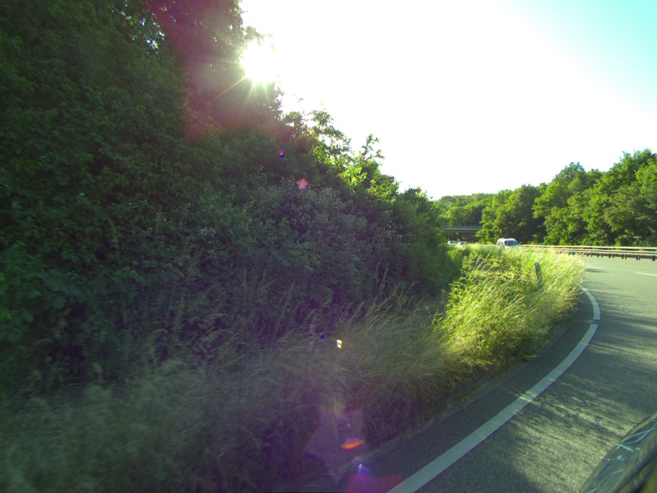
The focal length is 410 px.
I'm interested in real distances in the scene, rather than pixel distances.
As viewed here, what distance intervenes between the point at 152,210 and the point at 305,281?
10.00ft

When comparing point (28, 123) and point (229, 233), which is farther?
point (229, 233)

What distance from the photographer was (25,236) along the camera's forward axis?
202 inches

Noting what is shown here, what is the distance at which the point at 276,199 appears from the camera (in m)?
9.47

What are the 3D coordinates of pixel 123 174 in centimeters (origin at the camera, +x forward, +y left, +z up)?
(616, 320, 108)

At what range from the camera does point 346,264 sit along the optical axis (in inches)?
327

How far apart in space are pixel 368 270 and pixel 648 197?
61.3 metres

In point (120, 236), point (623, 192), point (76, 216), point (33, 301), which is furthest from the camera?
point (623, 192)

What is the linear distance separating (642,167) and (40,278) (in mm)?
74760

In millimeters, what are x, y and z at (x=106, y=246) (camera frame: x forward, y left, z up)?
(6203, 3507, 1)

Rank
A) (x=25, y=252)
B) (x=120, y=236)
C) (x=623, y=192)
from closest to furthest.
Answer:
(x=25, y=252)
(x=120, y=236)
(x=623, y=192)

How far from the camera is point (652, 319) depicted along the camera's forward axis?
28.4ft

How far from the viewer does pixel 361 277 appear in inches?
340

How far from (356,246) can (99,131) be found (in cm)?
592

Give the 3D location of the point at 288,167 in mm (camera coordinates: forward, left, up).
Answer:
(11971, 1176, 2248)

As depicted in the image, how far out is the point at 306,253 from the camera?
8447 millimetres

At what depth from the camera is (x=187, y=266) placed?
620cm

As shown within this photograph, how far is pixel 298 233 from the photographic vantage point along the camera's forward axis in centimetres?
962

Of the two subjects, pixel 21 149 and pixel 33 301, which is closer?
pixel 33 301

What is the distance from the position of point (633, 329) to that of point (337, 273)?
17.7ft

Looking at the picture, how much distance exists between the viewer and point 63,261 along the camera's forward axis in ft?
18.3

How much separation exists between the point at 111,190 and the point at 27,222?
1.29m

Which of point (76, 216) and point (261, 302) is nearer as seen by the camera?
point (76, 216)
